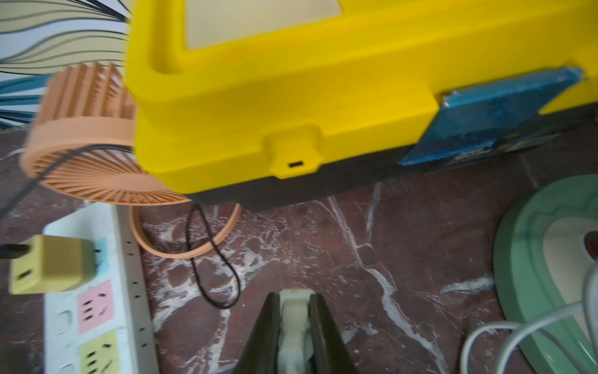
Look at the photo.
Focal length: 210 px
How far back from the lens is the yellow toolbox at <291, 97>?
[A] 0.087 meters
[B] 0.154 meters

[A] 0.087 meters

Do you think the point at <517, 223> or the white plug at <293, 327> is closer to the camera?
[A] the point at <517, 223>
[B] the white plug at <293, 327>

[B] the white plug at <293, 327>

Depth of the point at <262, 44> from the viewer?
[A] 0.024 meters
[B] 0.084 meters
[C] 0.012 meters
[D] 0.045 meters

[B] 0.084 meters

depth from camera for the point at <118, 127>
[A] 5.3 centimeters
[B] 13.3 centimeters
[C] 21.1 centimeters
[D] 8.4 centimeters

[B] 13.3 centimeters

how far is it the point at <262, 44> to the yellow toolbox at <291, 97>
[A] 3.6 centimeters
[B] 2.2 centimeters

[B] 2.2 centimeters

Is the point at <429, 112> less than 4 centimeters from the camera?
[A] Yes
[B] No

[B] No

